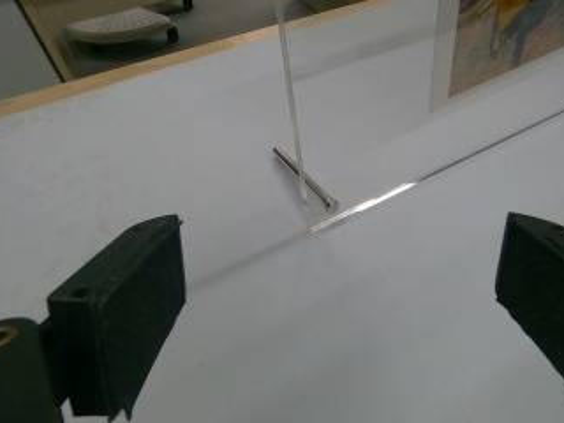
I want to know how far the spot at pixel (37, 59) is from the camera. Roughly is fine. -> about 115 cm
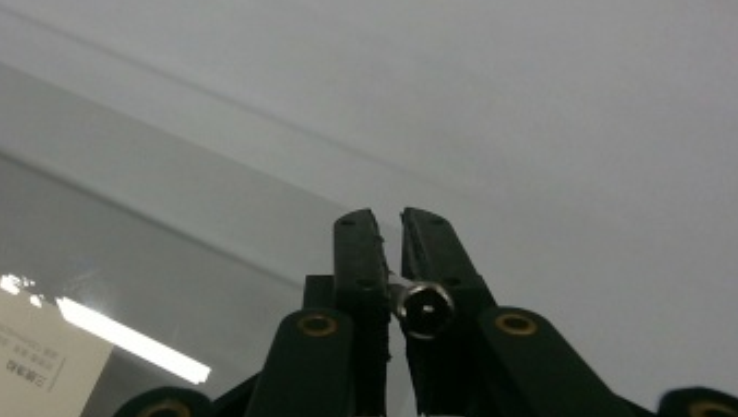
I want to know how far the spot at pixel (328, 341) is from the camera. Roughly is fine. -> about 7 cm
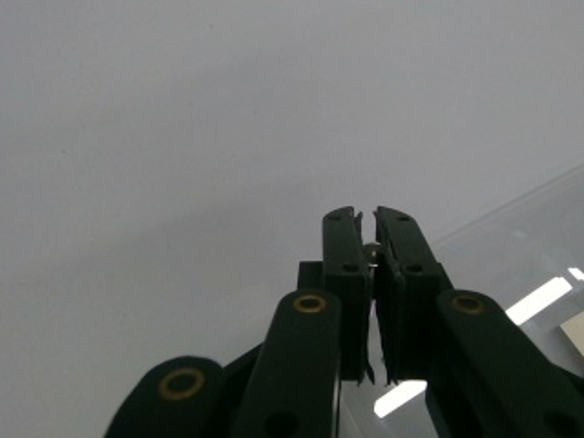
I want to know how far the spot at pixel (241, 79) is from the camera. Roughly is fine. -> about 19 cm
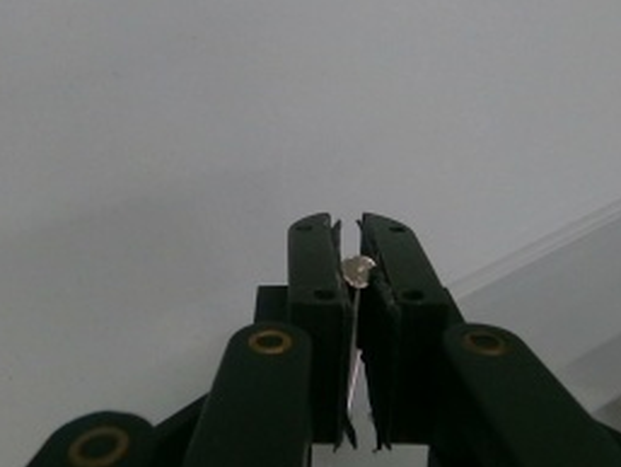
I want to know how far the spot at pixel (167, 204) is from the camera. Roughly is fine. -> about 15 cm
